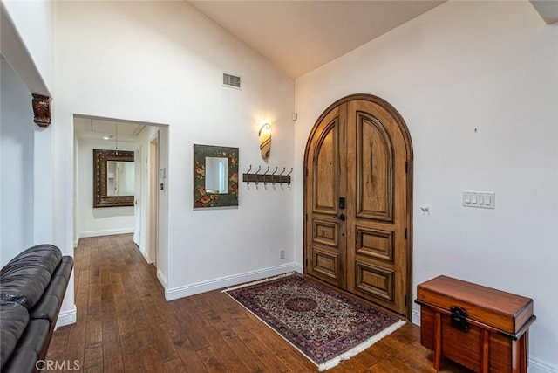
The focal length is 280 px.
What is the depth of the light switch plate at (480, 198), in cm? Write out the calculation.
Edges: (462, 198), (495, 200)
Actual size ≈ 25.7 cm
Apparent size = √((495 - 462)² + (200 - 198)²) = 33 px
Depth = focal length × actual size / apparent size = 280 × 25.7 / 33 = 218.1 cm
